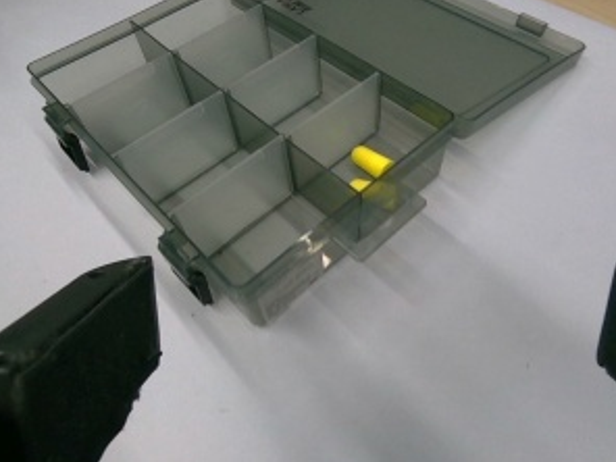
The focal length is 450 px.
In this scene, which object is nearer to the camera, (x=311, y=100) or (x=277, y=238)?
(x=277, y=238)

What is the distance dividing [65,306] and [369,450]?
137 millimetres

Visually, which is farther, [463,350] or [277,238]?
[277,238]

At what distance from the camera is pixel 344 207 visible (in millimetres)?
186

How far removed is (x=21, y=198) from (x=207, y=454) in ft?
0.596

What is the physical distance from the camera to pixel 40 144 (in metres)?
0.285

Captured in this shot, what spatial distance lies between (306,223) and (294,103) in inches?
3.33

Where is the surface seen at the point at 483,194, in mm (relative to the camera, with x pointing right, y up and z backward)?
(92, 19, -231)

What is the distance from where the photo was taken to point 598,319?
18.7cm

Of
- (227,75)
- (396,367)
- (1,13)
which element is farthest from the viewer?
(1,13)

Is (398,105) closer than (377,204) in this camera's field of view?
No

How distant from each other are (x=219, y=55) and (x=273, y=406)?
0.203m

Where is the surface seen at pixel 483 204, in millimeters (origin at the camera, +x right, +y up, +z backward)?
(91, 13, -228)

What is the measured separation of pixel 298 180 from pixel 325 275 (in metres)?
0.050

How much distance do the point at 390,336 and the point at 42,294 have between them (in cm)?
16.7

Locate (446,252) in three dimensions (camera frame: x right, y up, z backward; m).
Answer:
(0.067, -0.011, -0.214)

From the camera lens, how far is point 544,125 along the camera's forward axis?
254mm

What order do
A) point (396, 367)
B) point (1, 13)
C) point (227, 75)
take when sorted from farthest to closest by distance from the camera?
point (1, 13), point (227, 75), point (396, 367)

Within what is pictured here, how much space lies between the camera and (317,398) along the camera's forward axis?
182mm

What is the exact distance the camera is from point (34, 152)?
0.925ft

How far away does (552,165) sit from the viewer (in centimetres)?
23.8

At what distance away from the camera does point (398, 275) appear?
0.689 feet

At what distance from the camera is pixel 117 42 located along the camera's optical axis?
0.278 metres
